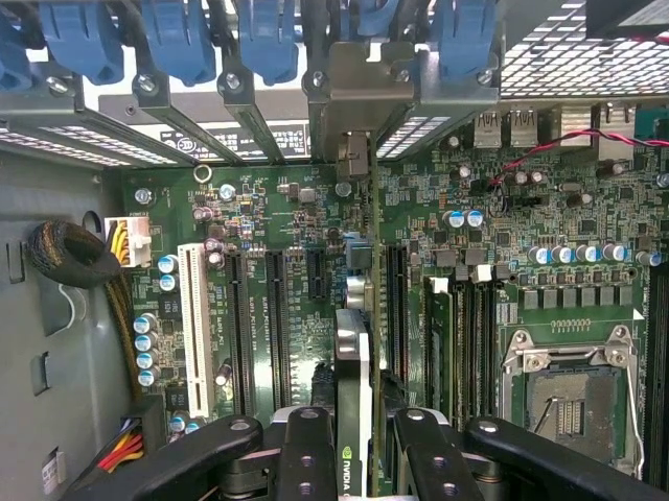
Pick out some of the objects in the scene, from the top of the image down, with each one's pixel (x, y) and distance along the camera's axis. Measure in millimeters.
1. blue plastic clip: [462, 31]; 85 mm
2. blue plastic clip: [83, 38]; 82 mm
3. blue plastic clip: [180, 45]; 83 mm
4. blue plastic clip: [272, 54]; 86 mm
5. white power connector: [133, 248]; 186 mm
6. black braided cable: [68, 254]; 148 mm
7. black expansion slot: [396, 256]; 208 mm
8. black expansion slot: [316, 258]; 209 mm
9. black expansion slot: [275, 268]; 210 mm
10. black expansion slot: [236, 292]; 209 mm
11. green computer motherboard: [527, 305]; 214 mm
12. white expansion slot: [197, 333]; 201 mm
13. black expansion slot: [652, 339]; 222 mm
14. black expansion slot: [462, 361]; 217 mm
15. black expansion slot: [432, 370]; 216 mm

